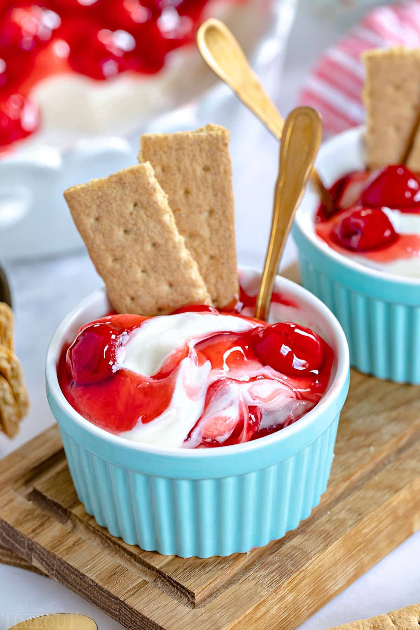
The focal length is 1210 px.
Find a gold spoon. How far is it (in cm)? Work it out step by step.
Location: (289, 190)
Opposite edges: (259, 319), (308, 107)
Apparent size = sqrt((308 - 259)**2 + (319 - 107)**2) = 218 px
Real size ~ 6.9 cm
Depth = focal length * real size / apparent size = 1210 * 6.9 / 218 = 38.3 cm
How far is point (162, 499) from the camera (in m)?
0.341
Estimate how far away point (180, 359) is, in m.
0.345
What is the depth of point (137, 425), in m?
0.336
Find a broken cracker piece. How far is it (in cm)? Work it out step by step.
Location: (200, 200)
Opposite edges: (180, 132), (229, 302)
Apparent size = sqrt((229 - 180)**2 + (302 - 132)**2) = 177 px
Real size ~ 5.5 cm
Depth = focal length * real size / apparent size = 1210 * 5.5 / 177 = 37.6 cm
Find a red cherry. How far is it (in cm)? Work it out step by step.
Location: (289, 348)
Opposite edges: (252, 339), (323, 357)
Apparent size = sqrt((323 - 252)**2 + (357 - 339)**2) = 73 px
Real size ~ 2.1 cm
Depth = focal length * real size / apparent size = 1210 * 2.1 / 73 = 34.8 cm
